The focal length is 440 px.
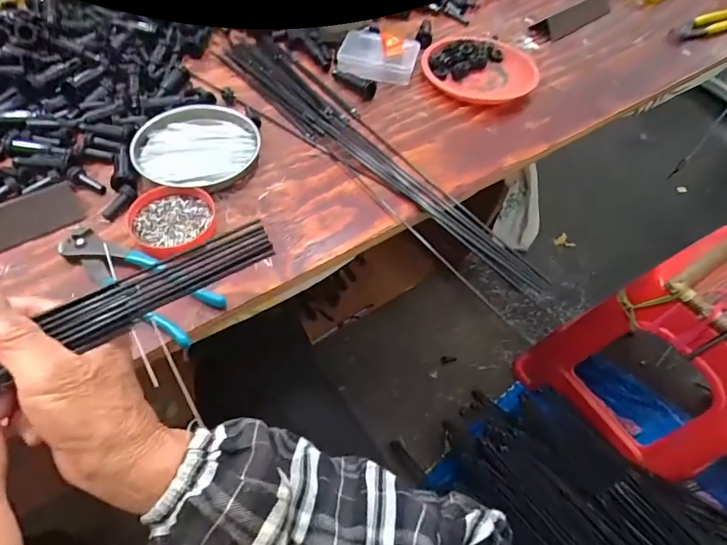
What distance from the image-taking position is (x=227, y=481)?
23.6cm

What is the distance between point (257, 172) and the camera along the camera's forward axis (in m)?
0.484

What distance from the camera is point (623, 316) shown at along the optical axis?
0.874 meters

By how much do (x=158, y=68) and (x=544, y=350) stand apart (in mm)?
1023

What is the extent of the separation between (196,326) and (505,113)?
463 mm

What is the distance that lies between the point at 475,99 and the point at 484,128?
4.9 cm

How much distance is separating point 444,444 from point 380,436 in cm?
16.0

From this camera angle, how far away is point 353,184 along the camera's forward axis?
48.3 cm

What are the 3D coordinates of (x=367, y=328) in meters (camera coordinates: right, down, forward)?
(0.009, 0.153, 1.204)

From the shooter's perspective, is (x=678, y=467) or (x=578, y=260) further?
(x=578, y=260)

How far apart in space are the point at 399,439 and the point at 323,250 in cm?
79.9

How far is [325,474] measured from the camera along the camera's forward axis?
0.911ft

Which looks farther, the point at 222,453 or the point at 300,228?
the point at 300,228

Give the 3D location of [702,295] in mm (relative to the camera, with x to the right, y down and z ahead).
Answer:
(575, 39, 764)

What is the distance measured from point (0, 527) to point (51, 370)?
0.072 meters

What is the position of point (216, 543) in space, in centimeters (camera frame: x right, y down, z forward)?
(-7.9, 14.6, 23.4)

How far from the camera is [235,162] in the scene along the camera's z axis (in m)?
0.482

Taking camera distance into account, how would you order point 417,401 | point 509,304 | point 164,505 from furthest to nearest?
point 509,304
point 417,401
point 164,505

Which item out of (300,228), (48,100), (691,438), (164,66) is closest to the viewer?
(300,228)

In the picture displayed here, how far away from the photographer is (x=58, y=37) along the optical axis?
1.752 feet

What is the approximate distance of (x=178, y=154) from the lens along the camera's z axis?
47.9 cm

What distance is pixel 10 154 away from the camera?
0.462 meters

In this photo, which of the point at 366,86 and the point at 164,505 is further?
the point at 366,86
